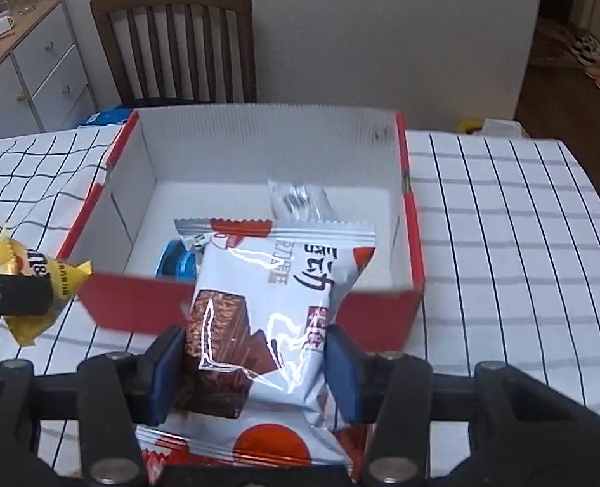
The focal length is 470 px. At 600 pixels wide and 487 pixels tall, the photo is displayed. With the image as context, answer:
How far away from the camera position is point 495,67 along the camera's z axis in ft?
3.977

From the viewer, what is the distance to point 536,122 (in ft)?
6.185

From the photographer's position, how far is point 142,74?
47.61 inches

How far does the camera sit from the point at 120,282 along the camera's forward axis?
33.4 centimetres

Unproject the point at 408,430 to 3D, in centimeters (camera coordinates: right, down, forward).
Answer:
(1.8, 2.9, 6.9)

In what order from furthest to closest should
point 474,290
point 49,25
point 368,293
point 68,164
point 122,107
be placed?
point 122,107 > point 49,25 > point 68,164 > point 474,290 > point 368,293

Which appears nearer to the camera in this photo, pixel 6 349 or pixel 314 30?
pixel 6 349

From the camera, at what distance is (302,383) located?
0.127 metres

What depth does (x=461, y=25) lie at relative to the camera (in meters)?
1.119

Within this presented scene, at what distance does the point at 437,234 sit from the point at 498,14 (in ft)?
3.069

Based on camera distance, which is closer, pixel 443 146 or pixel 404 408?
pixel 404 408

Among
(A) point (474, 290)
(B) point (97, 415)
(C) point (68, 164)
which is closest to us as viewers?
(B) point (97, 415)

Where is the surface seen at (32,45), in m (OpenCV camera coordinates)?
(-0.617, -0.461, 0.903)

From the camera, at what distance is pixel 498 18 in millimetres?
1092

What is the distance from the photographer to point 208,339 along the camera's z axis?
0.134m

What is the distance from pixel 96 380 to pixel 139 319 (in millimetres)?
322

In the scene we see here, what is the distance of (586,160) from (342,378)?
80.75 inches

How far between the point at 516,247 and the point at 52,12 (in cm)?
115.6

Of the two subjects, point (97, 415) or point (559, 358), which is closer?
point (97, 415)

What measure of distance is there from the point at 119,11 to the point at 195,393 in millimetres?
1191

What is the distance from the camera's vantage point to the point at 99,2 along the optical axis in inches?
39.82

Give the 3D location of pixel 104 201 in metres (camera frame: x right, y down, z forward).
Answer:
(-0.177, -0.038, 0.403)

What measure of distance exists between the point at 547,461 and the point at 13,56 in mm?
1108
